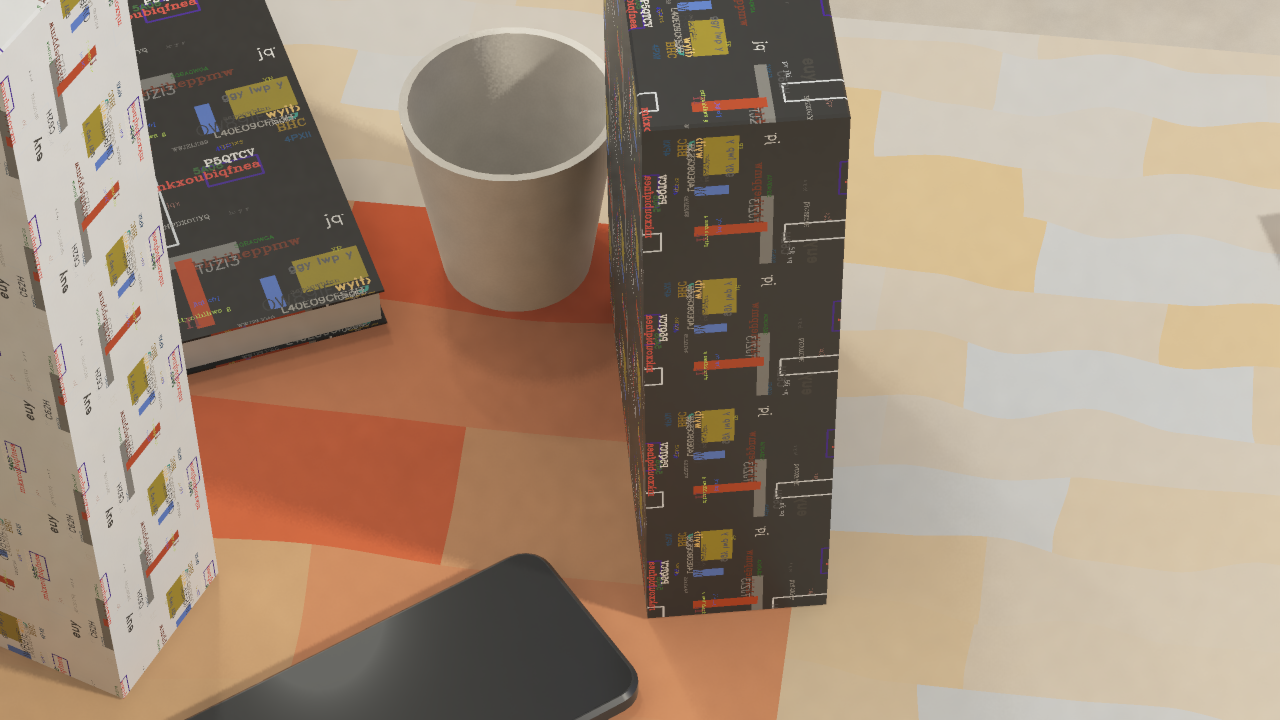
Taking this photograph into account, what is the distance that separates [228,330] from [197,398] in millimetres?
26

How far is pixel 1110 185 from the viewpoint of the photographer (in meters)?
1.256

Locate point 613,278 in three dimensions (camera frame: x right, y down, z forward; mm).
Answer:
(-9, -28, 1184)

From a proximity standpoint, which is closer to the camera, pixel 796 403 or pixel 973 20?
pixel 796 403

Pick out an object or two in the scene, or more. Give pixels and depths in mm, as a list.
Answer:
- box (727, 291): 1013 mm

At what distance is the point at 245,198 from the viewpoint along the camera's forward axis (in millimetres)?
1231

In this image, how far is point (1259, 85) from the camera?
4.234 feet

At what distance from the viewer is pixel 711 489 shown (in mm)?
1079

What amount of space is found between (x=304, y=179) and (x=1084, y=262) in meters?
0.278

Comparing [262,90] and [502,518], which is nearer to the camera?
[502,518]

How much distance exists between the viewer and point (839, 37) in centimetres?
131.0

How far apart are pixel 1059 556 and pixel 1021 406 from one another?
2.60 inches

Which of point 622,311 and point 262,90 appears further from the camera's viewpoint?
point 262,90

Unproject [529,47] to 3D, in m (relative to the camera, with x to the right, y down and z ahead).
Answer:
(-0.038, -0.108, 1.204)

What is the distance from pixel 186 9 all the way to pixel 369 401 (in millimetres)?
196

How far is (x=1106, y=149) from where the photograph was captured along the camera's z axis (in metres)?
1.269

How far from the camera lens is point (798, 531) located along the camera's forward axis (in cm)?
109.9

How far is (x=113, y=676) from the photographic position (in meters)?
1.098
